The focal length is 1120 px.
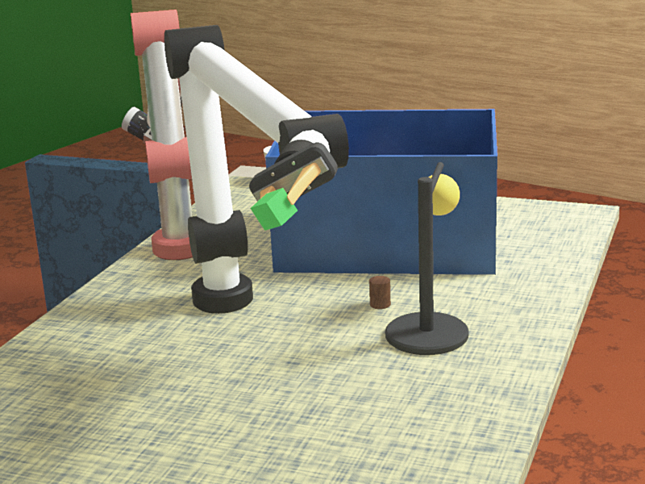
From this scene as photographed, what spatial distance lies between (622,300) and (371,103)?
6.470 ft

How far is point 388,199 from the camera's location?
1960 millimetres

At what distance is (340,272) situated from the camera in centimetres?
202.3

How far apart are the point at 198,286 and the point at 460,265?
1.520 feet

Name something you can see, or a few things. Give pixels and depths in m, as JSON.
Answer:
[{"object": "cylinder", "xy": [380, 292], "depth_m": 1.864}]

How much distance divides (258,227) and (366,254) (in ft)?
1.081

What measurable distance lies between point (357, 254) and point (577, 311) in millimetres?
404

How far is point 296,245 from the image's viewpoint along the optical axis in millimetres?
2015

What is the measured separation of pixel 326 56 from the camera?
18.308 feet

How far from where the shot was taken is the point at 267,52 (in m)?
5.793

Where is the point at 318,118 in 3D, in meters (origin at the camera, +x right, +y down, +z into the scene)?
(-0.006, -0.181, 1.639)

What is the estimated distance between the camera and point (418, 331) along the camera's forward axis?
1764 millimetres

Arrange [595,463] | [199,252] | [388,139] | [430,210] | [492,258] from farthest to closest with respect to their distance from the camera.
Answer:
[595,463] > [388,139] > [492,258] > [199,252] > [430,210]

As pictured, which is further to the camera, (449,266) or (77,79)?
(77,79)

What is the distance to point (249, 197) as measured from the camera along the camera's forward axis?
2430 millimetres

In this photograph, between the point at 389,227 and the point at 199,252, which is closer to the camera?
the point at 199,252

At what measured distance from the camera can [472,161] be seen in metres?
1.915

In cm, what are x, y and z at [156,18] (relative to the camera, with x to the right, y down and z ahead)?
(-30.6, -41.3, 207.2)
